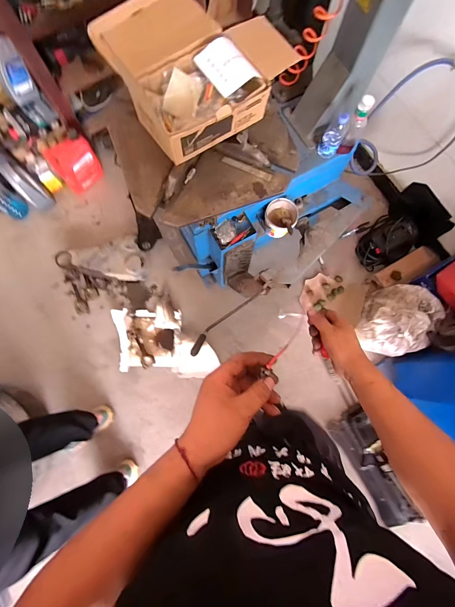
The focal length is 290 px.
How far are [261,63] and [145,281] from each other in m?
1.051

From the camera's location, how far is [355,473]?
52.90 inches

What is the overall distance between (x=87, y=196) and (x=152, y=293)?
2.242ft

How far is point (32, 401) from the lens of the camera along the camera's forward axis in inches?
50.81

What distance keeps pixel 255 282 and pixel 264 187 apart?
0.443m

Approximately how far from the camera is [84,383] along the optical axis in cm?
138.4

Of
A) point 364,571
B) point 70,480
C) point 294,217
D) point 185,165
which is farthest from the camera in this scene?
point 70,480

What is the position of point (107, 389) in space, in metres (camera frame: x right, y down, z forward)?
(-0.569, 0.408, 1.391)

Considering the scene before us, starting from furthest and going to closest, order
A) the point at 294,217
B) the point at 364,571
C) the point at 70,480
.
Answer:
the point at 70,480 > the point at 294,217 > the point at 364,571

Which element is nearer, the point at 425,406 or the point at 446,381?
the point at 446,381

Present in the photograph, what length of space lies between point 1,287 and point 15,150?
2.226ft

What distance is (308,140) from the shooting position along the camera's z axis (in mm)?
1116

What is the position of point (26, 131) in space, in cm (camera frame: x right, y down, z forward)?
(-94.7, -81.0, 138.3)

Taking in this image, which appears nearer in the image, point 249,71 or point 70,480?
point 249,71

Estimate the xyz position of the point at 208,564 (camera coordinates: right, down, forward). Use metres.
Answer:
(-0.018, 0.247, 0.279)

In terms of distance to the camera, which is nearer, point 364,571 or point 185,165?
point 364,571

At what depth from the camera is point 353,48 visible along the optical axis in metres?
0.859

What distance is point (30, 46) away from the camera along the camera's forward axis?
113.2cm

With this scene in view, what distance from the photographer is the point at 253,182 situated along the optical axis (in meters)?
0.868

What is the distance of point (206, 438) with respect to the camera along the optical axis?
1.035ft

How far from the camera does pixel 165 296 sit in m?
1.503

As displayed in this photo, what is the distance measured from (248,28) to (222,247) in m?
0.586

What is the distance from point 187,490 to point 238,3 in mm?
1957
